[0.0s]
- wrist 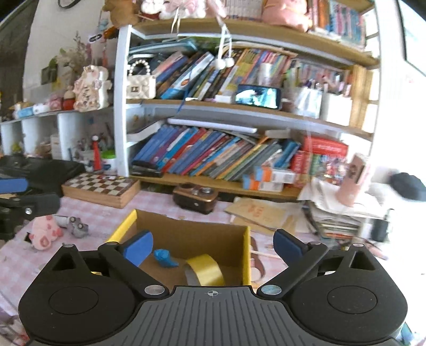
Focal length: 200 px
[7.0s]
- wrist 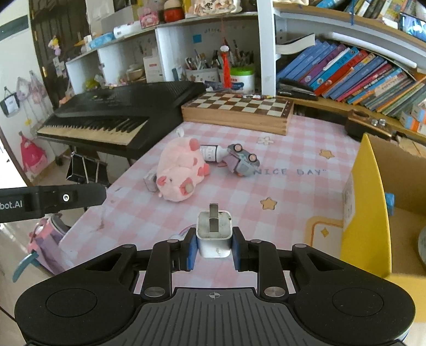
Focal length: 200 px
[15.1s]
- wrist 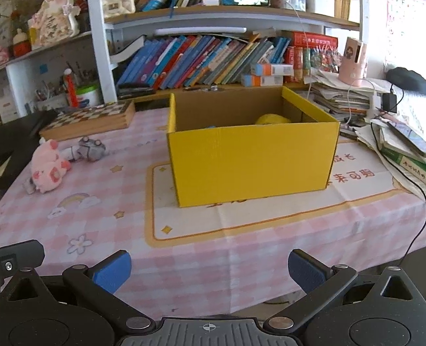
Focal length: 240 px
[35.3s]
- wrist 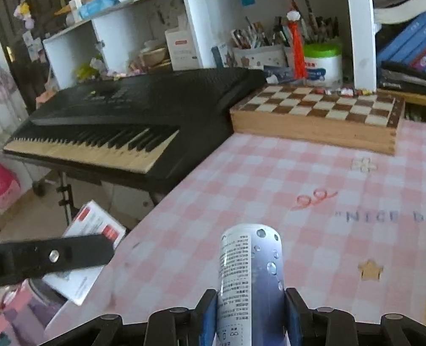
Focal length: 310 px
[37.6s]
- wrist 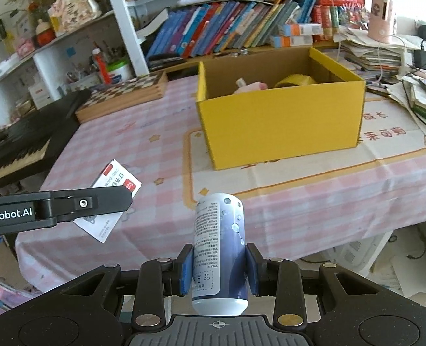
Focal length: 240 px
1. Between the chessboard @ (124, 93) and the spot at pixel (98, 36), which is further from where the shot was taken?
spot at pixel (98, 36)
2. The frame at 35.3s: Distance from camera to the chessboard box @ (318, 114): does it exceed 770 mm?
Nope.
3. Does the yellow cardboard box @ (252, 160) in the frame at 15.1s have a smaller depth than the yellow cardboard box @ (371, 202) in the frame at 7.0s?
Nope.
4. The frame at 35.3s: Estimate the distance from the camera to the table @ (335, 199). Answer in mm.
366
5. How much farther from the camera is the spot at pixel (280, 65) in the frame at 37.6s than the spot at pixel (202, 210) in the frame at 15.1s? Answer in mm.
116
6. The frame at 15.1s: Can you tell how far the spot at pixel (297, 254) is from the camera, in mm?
114
